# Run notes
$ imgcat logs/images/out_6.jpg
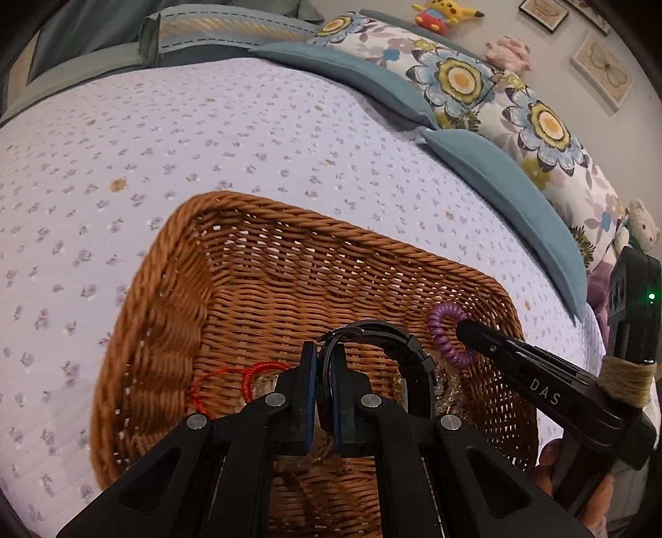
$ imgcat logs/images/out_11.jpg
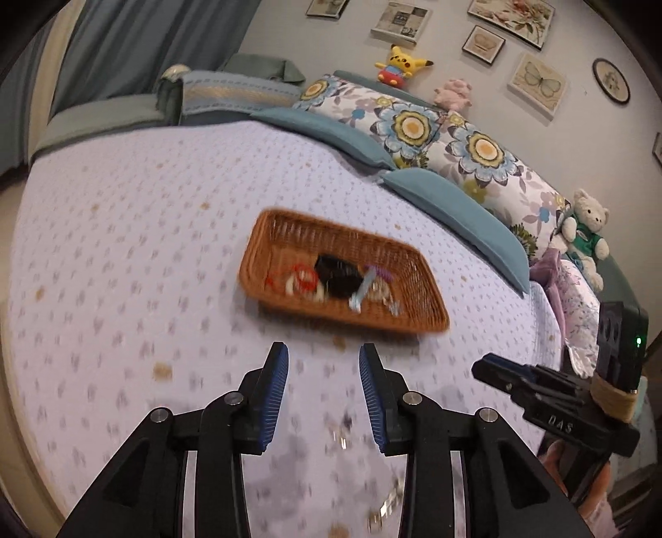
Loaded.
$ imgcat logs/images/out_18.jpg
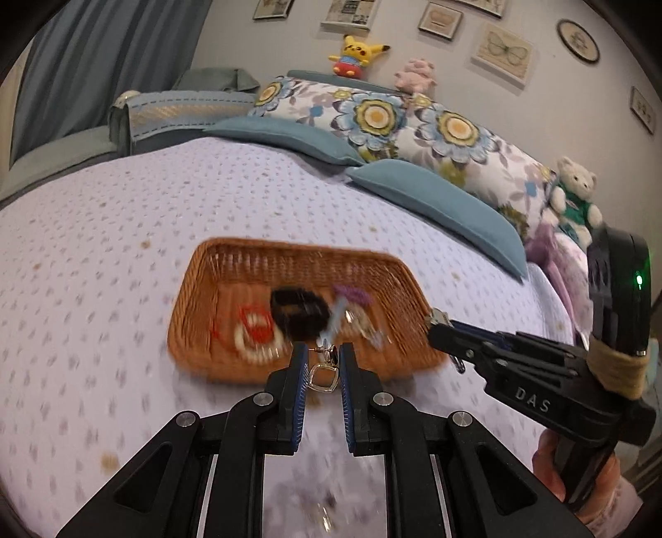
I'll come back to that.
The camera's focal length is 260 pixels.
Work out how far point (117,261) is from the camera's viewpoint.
Looks like 292 mm.
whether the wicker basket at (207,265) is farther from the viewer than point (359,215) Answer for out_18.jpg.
No
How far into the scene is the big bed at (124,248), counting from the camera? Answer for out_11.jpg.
279 mm from the camera.
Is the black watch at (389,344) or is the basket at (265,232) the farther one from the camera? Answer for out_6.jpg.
The basket, by depth.
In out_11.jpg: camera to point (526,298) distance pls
Its depth is about 661 mm.
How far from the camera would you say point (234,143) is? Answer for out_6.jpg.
The camera is 277 mm from point (234,143).
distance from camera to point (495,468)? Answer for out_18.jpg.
Point (495,468) sits about 46 mm away.
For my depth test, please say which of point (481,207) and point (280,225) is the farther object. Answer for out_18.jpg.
It would be point (481,207).
